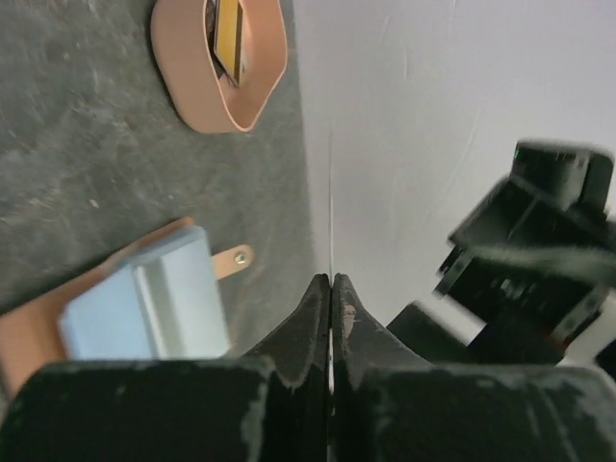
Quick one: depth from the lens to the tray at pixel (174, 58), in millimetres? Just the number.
276
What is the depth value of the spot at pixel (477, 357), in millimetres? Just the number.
279
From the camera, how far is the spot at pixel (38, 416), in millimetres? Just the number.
33
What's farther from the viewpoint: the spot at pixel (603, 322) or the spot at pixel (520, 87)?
spot at pixel (520, 87)
